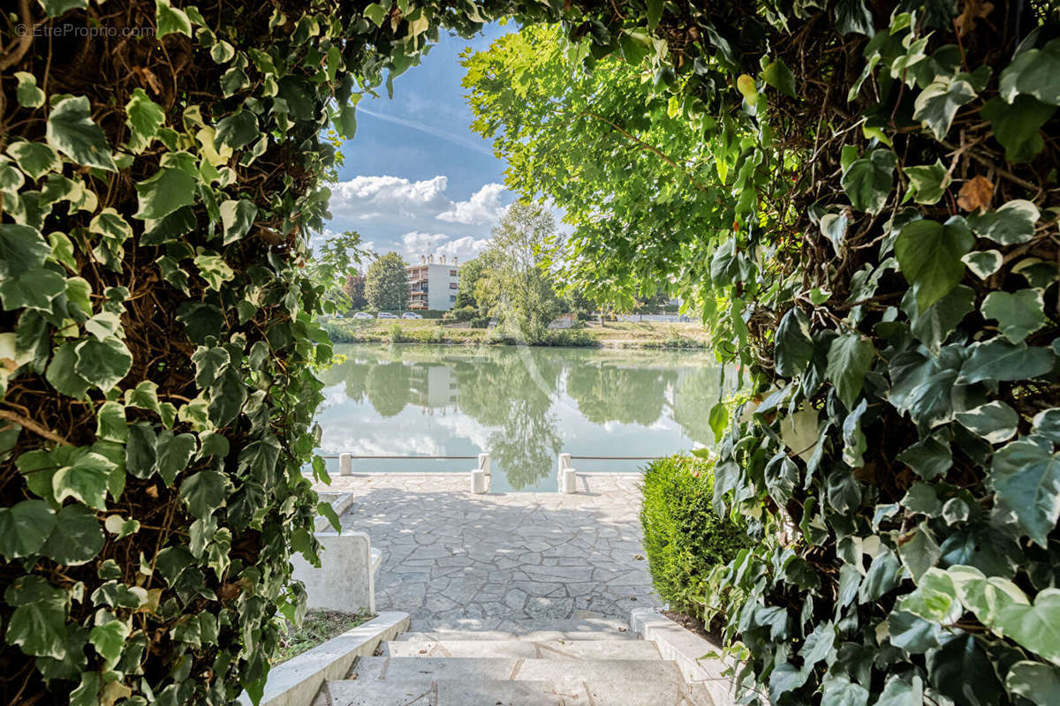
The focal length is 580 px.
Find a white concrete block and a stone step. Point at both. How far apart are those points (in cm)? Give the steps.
White concrete block: pixel (339, 574), depth ≈ 441.5 cm
Stone step: pixel (526, 650), depth ≈ 414.1 cm
Offset across the image ≈ 150.8 cm
Depth offset = 441.5 - 414.1 = 27.4 cm
Distance = sqrt(offset across the image^2 + depth offset^2) = sqrt(150.8^2 + 27.4^2) = 153.3 cm
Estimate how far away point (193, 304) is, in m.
2.617
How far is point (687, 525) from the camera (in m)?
4.196
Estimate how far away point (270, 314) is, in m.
2.749
